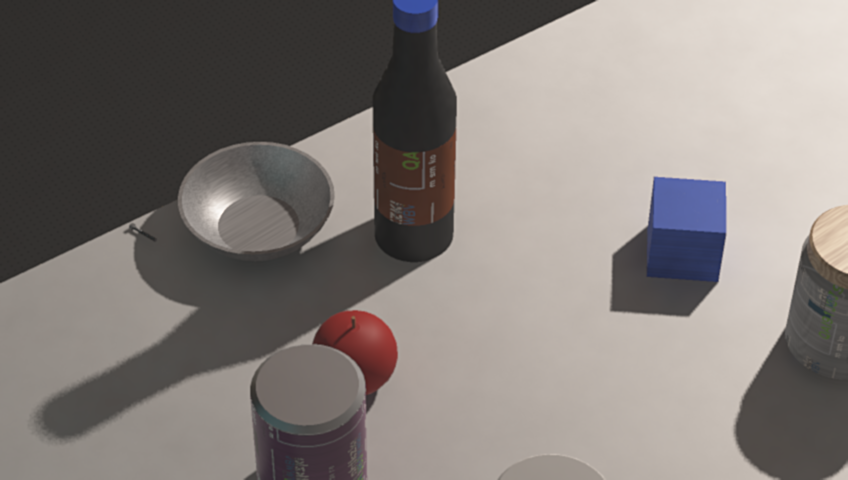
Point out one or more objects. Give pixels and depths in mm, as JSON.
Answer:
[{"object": "cube", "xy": [686, 229], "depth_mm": 1512}, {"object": "can", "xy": [309, 416], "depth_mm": 1321}]

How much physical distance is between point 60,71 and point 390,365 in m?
1.39

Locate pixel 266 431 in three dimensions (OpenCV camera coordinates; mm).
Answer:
(-100, 122, 1331)

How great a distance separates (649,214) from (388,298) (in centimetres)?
20.8

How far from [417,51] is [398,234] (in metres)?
0.17

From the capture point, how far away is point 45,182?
2.59 metres

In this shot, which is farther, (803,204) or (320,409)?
(803,204)

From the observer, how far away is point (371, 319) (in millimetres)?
1452

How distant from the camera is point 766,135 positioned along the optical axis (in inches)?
65.18

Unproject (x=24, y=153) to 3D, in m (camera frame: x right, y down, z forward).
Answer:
(-0.501, -0.108, 2.624)

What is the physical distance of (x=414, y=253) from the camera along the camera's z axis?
155.3cm

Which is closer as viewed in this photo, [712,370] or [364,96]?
[712,370]

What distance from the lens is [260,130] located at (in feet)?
8.71

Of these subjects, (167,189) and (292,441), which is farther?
(167,189)

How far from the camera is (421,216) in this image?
60.03 inches

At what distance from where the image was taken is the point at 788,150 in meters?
1.64

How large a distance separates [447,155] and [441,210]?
0.174ft

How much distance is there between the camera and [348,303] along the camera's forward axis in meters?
1.53
